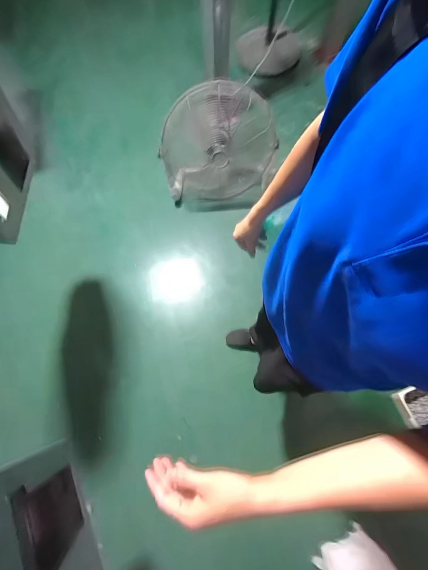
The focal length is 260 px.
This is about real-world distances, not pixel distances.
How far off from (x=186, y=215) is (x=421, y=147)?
1.400 meters

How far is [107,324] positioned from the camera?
4.461ft

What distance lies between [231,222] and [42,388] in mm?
1257

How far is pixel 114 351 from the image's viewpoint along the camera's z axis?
1.319 m

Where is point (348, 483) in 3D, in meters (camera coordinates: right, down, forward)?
(0.147, 0.219, 0.275)

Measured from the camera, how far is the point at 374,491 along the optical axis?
0.265 m

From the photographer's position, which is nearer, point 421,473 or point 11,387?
point 421,473

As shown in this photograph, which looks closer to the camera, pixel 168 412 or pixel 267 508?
pixel 267 508

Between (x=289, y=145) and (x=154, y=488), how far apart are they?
5.988 feet

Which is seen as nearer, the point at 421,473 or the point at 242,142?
the point at 421,473

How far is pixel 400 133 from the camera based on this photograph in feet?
0.591

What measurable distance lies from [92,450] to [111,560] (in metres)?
0.485

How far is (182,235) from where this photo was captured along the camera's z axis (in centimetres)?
149.7

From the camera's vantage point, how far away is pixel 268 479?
294 mm

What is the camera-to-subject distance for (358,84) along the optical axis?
0.234 meters

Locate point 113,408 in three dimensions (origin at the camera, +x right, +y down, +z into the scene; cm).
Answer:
(-47.7, 58.9, 119.6)

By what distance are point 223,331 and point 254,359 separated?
0.758ft

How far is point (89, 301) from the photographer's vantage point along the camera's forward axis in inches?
53.01

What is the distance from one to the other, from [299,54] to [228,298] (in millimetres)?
1694

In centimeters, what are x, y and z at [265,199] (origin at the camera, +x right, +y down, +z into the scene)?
(9.5, -15.7, 49.6)

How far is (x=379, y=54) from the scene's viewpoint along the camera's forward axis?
0.676 ft
